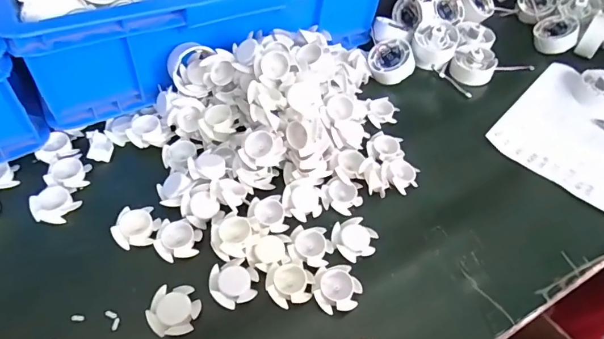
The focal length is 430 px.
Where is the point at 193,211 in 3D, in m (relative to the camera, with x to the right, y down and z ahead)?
(-0.101, 0.039, 0.394)

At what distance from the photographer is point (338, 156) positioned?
430 mm

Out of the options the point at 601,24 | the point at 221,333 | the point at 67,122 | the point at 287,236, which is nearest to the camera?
the point at 221,333

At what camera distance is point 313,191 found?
41.8 cm

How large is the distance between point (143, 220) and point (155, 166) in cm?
6.8

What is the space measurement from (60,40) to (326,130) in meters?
0.254

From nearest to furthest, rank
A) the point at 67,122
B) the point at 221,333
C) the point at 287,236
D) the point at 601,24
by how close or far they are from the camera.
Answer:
1. the point at 221,333
2. the point at 287,236
3. the point at 67,122
4. the point at 601,24

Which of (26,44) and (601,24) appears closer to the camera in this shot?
(26,44)

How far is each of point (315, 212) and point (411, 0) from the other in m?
0.337

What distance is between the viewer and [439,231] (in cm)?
41.1

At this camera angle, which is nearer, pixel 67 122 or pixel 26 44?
pixel 26 44

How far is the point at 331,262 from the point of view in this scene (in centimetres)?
38.5

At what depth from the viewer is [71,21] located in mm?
376

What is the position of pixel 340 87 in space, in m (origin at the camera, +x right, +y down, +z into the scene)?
(0.045, -0.095, 0.490)

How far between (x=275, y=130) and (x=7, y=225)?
0.862 feet

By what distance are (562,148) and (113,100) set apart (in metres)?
0.531

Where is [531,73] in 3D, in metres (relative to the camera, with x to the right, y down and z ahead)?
(0.306, -0.128, 0.567)

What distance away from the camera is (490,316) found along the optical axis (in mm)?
365

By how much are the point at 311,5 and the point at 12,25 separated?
0.297 metres

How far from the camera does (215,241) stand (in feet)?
1.225

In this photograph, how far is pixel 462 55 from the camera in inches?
21.50

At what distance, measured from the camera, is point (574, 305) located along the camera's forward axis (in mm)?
918

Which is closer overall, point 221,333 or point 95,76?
point 221,333
